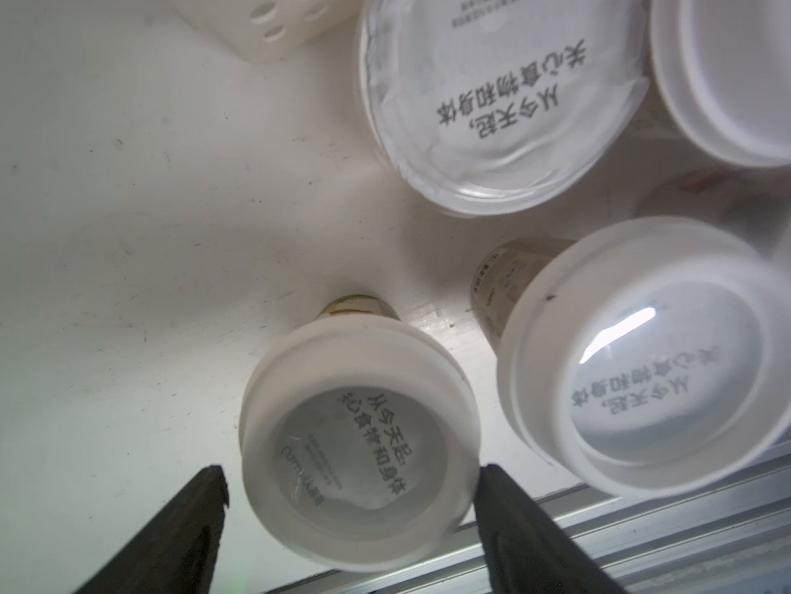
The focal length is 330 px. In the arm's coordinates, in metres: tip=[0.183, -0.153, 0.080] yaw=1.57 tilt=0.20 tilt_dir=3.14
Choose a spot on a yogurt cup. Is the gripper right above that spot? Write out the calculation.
Yogurt cup: at (657, 355)
Spot straight below the gripper: (353, 361)
Error right in the picture: about 0.084 m
Error up in the picture: about 0.034 m
Picture right, in the arm's axes = (cos(yaw), sin(yaw)) = (cos(1.57), sin(1.57)) = (0.001, 1.000)
Picture up, in the arm's axes = (-sin(yaw), cos(yaw)) = (-1.000, 0.001)
Move = error right * picture right + error up * picture up = 0.084 * (0.001, 1.000) + 0.034 * (-1.000, 0.001) = (-0.034, 0.084) m
New position = tip + move = (0.183, -0.153) + (-0.034, 0.084) = (0.149, -0.069) m
Length of the move = sqrt((-0.034)^2 + 0.084^2) = 0.091 m
Lined up (within 0.02 m)? 0.091 >= 0.02, so no
